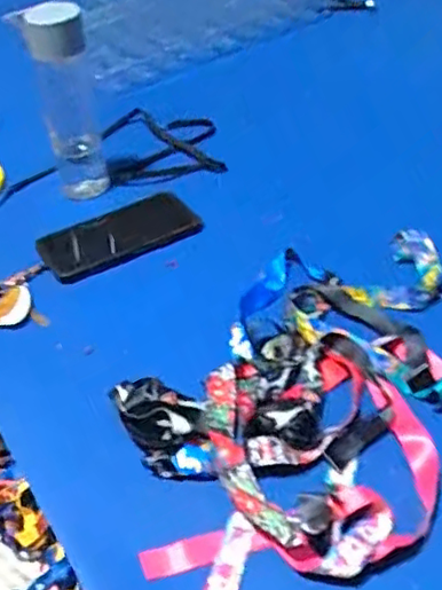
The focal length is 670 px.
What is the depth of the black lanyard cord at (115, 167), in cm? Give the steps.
Endpoints: (0, 197), (226, 166)
Real span ~ 28.3 cm
Span in the image = sqrt((226 - 0)**2 + (197 - 166)**2) = 228 px
Depth = focal length * real span / span in the image = 670 * 28.3 / 228 = 83.2 cm
